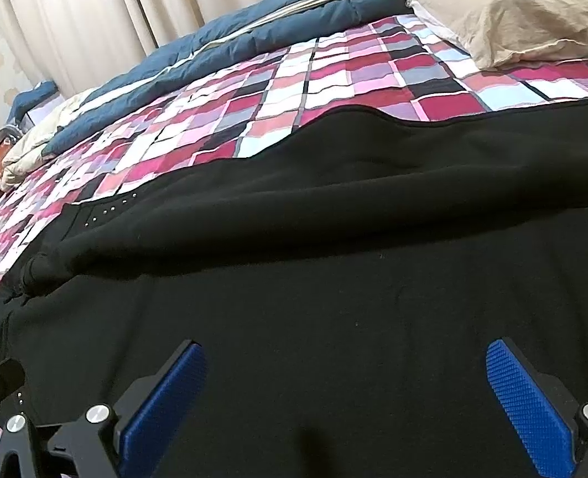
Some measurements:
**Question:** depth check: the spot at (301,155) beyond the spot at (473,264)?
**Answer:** yes

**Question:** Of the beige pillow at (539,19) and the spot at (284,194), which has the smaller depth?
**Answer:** the spot at (284,194)

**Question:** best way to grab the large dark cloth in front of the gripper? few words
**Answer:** Pinch a raised fold, lift gently

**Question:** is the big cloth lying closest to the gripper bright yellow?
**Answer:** No, the cloth closest to the gripper is black.

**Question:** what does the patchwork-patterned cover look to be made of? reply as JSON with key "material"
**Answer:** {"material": "fabric"}

